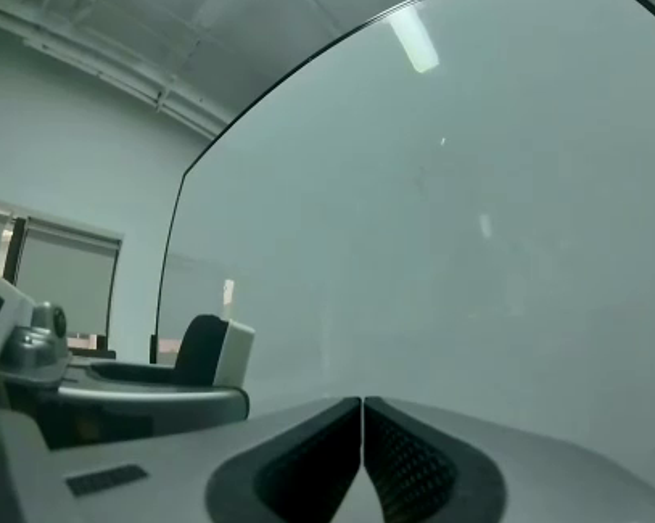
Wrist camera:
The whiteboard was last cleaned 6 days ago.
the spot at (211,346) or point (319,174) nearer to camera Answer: The spot at (211,346)
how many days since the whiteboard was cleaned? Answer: 6 days
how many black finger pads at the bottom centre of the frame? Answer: two pads
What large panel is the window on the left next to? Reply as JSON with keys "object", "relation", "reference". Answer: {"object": "window", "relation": "next to", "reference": "whiteboard"}
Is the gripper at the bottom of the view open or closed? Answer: It's closed, or very nearly so.
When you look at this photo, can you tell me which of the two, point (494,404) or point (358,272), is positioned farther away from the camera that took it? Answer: Point (358,272)
